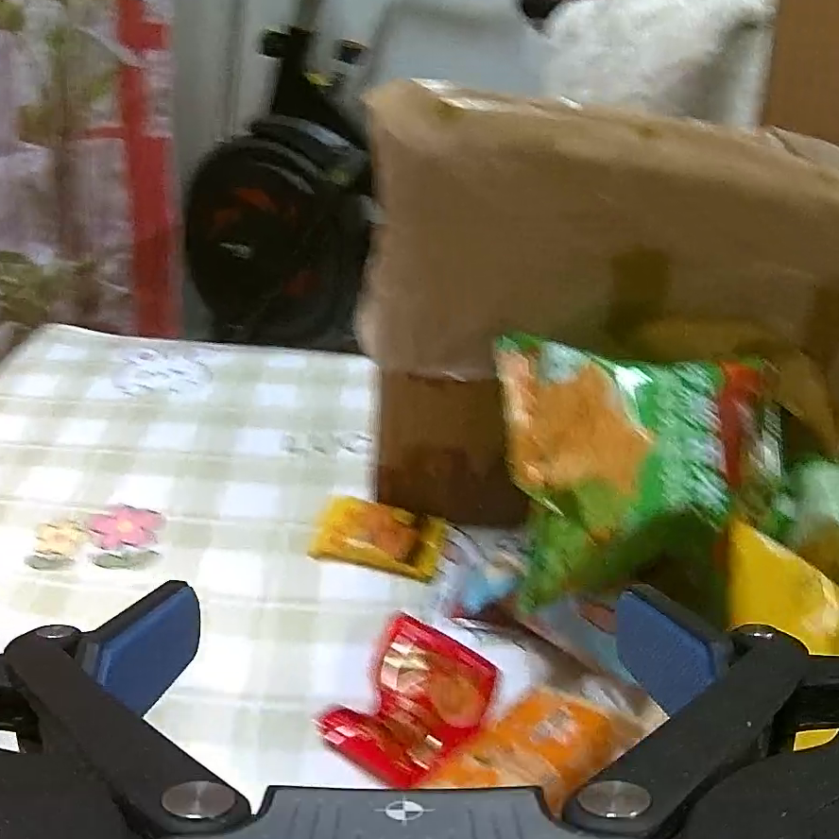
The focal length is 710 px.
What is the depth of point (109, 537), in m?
0.364
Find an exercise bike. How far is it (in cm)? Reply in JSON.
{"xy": [281, 196], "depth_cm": 130.3}
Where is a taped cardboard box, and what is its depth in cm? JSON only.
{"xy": [549, 218], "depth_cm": 28.6}
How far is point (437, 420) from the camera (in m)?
0.345
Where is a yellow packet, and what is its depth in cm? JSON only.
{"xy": [365, 534], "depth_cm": 36.3}
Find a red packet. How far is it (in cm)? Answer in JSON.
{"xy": [433, 687], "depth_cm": 27.6}
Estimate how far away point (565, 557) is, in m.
0.250
